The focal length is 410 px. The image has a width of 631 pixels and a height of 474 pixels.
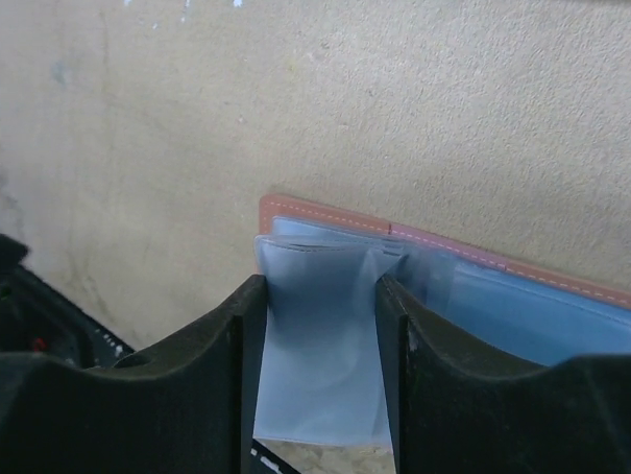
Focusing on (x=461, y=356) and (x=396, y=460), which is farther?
(x=396, y=460)

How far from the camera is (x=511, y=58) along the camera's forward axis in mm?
115

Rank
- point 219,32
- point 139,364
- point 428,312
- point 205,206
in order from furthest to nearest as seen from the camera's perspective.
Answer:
point 205,206, point 219,32, point 428,312, point 139,364

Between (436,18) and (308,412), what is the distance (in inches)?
5.98

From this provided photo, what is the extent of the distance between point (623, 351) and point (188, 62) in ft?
0.651

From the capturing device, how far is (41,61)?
0.254 meters

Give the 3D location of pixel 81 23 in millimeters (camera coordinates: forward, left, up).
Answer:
(221, 126, 115)

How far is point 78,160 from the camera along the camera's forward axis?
265 millimetres

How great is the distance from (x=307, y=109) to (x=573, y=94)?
0.292 feet

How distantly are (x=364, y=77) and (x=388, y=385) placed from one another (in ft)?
0.335

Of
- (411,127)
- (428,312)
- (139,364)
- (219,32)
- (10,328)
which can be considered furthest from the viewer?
(10,328)

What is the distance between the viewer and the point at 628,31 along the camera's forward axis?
99 millimetres

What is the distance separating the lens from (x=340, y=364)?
0.161m

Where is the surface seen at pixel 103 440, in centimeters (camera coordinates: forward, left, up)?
(4.7, 2.4, -2.3)

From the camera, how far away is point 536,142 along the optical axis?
118 mm

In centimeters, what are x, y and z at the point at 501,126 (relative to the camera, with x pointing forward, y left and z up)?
(12.2, -5.6, 3.3)

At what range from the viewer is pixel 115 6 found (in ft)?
0.663

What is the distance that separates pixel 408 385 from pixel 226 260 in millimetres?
136

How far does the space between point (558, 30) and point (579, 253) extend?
63 millimetres

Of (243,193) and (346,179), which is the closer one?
(346,179)

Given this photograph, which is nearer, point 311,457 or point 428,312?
point 428,312

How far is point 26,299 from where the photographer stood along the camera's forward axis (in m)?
0.361

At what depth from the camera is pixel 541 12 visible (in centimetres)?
10.8
